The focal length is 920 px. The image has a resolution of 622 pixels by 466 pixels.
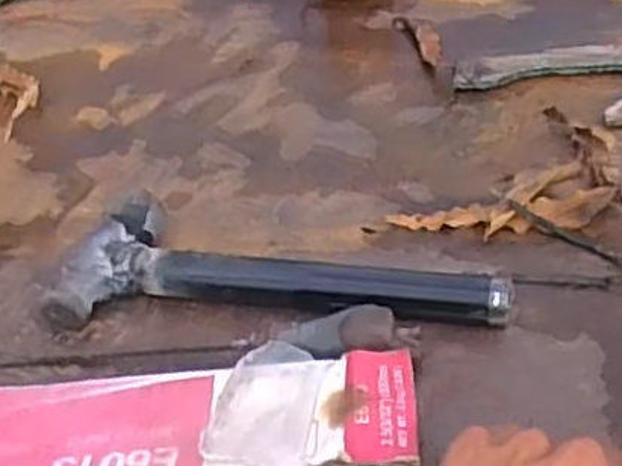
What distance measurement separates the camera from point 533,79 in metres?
0.722

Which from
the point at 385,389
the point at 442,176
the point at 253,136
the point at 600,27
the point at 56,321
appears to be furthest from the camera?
the point at 600,27

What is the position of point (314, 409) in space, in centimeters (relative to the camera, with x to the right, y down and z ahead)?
(0.2, 8.3, 43.4)

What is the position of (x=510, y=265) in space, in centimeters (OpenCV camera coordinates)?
(12.0, 2.0, 54.7)

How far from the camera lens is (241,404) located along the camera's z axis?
17.30 inches

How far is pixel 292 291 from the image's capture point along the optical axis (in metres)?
0.527

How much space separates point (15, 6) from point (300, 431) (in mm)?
685

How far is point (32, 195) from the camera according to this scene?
2.231 ft

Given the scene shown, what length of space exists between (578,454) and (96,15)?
732 millimetres

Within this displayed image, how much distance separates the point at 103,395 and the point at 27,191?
272 millimetres

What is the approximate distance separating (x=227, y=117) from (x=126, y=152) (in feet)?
0.274

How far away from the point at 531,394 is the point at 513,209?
0.152 meters

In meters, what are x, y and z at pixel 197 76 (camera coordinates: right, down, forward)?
(-0.099, -0.137, 0.803)

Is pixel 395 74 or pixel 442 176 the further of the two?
pixel 395 74

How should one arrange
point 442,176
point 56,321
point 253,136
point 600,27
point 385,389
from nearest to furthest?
point 385,389
point 56,321
point 442,176
point 253,136
point 600,27

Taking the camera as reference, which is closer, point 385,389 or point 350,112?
point 385,389

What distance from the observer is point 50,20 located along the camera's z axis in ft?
3.004

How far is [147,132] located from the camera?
739 millimetres

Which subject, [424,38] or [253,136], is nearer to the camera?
[253,136]

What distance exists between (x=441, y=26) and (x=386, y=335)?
0.405 metres

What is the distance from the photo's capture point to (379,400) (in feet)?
1.401

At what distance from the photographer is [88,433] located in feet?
1.464

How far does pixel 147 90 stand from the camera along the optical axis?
79.2 centimetres
